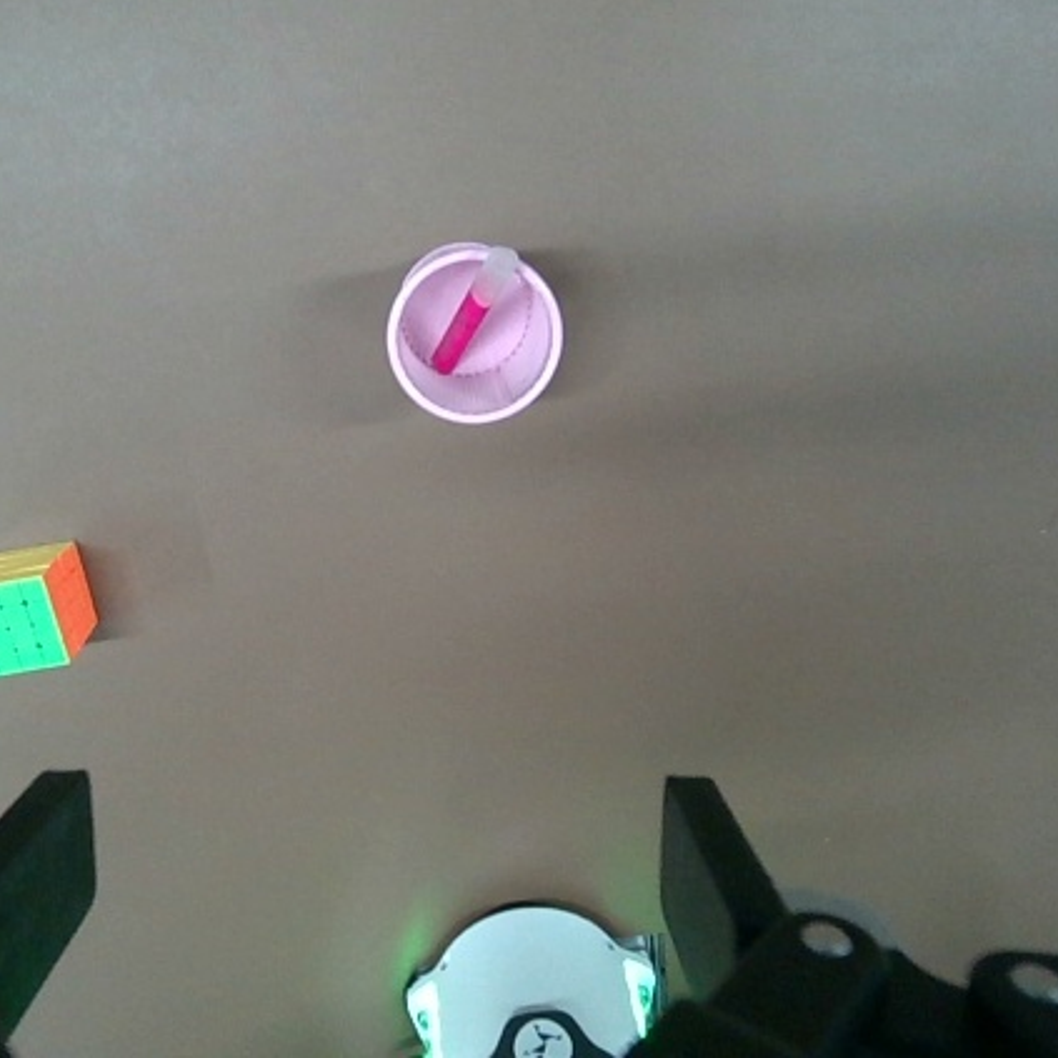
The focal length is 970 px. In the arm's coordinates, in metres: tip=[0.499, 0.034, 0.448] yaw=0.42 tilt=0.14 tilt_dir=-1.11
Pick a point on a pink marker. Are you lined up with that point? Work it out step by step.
Pink marker: at (496, 276)
Spot straight below the gripper: (419, 405)
Error right in the image: about 0.043 m
Error up in the image: about 0.082 m
Image right, in the arm's axes = (cos(yaw), sin(yaw)) = (cos(0.42), sin(0.42)) = (0.913, 0.408)
Image up, in the arm's axes = (-sin(yaw), cos(yaw)) = (-0.408, 0.913)
Move = error right * image right + error up * image up = 0.043 * (0.913, 0.408) + 0.082 * (-0.408, 0.913) = (0.006, 0.092) m
Goal = tip + move = (0.499, 0.034) + (0.006, 0.092) = (0.505, 0.126) m
Length of the move = sqrt(0.006^2 + 0.092^2) = 0.092 m
Lined up (within 0.02 m)? 0.092 >= 0.02, so no
